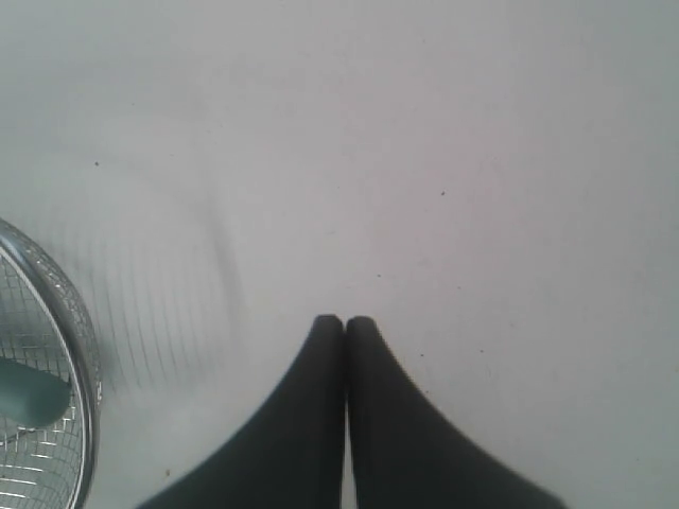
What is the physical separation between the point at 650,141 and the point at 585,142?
25 millimetres

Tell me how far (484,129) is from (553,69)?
35 mm

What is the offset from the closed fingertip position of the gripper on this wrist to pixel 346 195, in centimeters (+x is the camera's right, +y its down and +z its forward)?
(0.2, -5.1, 11.3)

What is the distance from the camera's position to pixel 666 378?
9.02 inches

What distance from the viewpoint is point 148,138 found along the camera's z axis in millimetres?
241

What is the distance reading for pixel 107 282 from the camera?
25.6 centimetres

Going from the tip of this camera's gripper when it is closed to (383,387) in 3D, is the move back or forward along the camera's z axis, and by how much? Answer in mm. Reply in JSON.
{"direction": "back", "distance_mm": 34}

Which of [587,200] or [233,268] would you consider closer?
[587,200]

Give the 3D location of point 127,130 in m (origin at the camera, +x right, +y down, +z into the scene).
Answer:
(-0.096, -0.047, 0.242)

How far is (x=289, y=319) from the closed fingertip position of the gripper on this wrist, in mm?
130

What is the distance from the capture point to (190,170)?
24.1cm

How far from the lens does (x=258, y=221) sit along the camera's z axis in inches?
9.47

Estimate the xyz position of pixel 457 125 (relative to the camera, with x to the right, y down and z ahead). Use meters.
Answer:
(0.051, -0.045, 0.221)

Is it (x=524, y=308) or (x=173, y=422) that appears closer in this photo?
(x=524, y=308)

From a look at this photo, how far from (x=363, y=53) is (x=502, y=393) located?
0.16 metres

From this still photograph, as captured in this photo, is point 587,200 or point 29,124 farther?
point 29,124

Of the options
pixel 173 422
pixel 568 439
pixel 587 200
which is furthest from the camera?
pixel 173 422

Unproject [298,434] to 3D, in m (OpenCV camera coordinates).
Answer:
(-0.005, 0.028, 0.073)

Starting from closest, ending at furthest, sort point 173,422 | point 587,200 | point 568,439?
point 587,200, point 568,439, point 173,422

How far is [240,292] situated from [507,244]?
4.88 inches

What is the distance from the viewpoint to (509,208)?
225 millimetres

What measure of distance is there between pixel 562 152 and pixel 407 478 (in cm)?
18.8

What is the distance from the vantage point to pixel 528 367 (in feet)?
0.78

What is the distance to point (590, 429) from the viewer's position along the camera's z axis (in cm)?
23.8

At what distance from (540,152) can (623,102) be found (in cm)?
3.6

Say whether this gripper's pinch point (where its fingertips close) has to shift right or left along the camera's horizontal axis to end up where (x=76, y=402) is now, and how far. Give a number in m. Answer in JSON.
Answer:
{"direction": "left", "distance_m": 0.096}

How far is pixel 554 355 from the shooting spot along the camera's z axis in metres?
0.23
